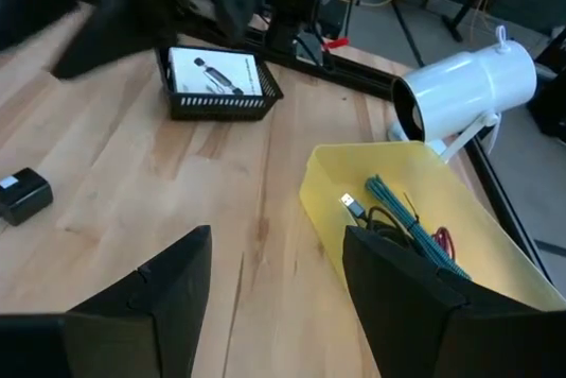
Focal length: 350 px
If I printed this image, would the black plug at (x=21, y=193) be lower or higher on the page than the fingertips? higher
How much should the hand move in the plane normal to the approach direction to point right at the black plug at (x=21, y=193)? left 20.4 centimeters, then down 5.3 centimeters
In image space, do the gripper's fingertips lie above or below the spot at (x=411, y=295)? above
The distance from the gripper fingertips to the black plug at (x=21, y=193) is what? approx. 27.2 centimeters
